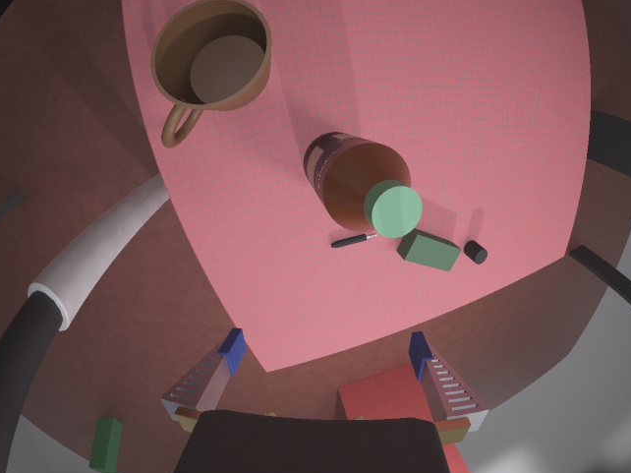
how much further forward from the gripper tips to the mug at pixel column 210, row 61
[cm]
7.9 cm from the fingertips.
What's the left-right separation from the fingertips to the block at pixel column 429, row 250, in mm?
It's 118 mm to the right.
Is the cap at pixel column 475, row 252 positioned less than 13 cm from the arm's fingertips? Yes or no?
No
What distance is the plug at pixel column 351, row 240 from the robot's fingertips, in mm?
That's about 157 mm.
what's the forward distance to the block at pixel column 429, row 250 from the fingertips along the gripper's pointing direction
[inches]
6.6 in from the fingertips.
